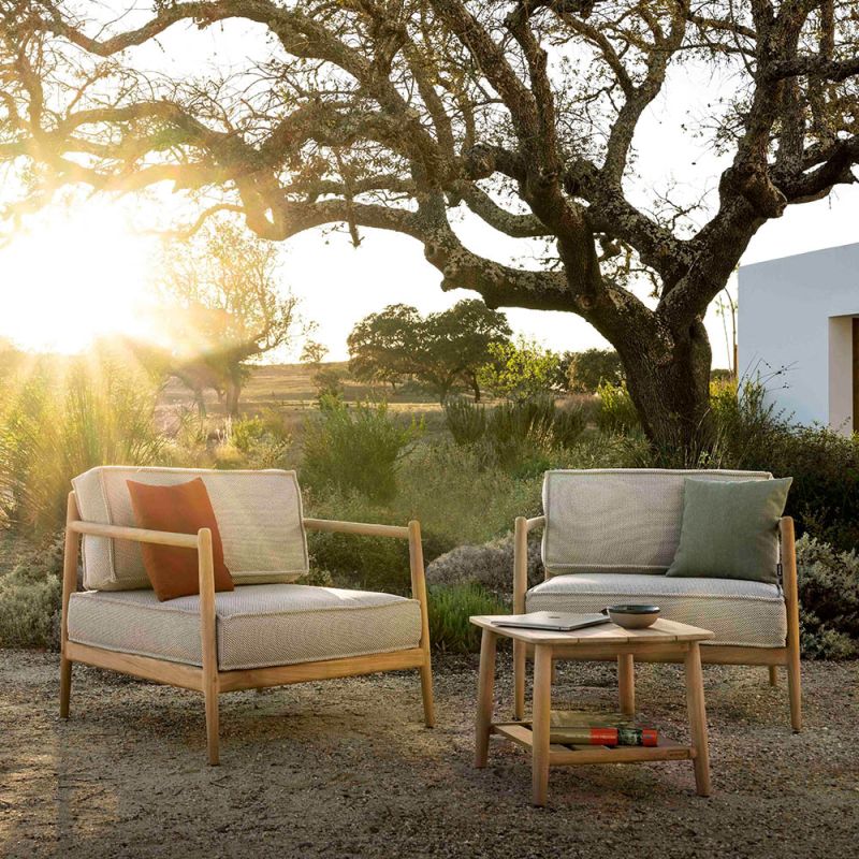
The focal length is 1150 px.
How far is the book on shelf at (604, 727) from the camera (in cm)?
316.6
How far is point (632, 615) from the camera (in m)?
3.15
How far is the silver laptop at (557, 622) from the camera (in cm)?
320.7
